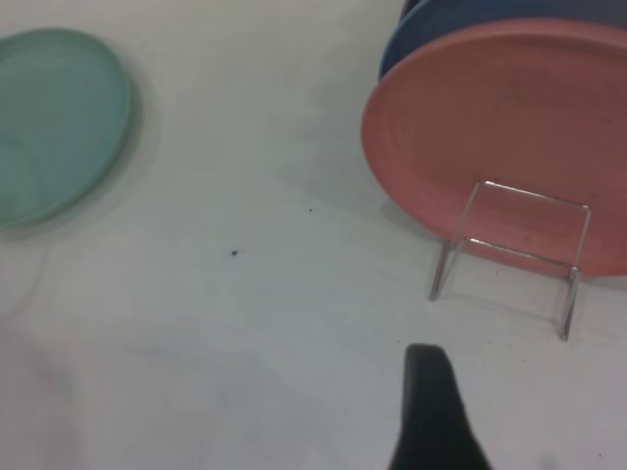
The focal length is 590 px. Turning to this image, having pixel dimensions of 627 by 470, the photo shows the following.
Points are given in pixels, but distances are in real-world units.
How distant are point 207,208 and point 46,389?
0.582ft

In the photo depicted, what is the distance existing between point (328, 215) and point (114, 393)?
0.661 ft

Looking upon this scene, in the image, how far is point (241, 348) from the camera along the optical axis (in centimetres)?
42.3

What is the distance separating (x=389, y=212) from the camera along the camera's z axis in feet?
1.467

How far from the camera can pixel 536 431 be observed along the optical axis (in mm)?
369

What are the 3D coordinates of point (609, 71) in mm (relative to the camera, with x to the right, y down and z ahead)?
(133, -74, 265)

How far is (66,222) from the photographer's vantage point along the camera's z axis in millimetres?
495

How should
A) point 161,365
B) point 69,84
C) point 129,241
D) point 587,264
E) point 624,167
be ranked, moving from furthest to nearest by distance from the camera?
1. point 69,84
2. point 129,241
3. point 161,365
4. point 587,264
5. point 624,167

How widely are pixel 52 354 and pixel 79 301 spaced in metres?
0.044

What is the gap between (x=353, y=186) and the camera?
0.462 metres

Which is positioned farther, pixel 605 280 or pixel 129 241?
pixel 129 241

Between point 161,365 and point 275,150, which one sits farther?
point 275,150

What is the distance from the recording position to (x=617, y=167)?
0.324 metres

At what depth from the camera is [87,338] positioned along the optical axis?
448 mm

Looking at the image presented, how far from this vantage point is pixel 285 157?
1.589 ft

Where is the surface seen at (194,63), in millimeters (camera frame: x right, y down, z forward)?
(-103, -161, 544)

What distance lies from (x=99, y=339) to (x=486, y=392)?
277mm

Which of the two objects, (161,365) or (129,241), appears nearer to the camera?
(161,365)

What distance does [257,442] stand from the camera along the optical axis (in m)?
0.394

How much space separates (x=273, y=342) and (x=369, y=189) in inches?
5.42

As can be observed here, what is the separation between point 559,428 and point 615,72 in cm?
21.6

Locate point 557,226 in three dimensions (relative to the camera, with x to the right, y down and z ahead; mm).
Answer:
(161, -9, 386)

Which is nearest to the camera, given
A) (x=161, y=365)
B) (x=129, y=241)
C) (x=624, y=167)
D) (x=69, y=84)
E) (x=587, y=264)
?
(x=624, y=167)
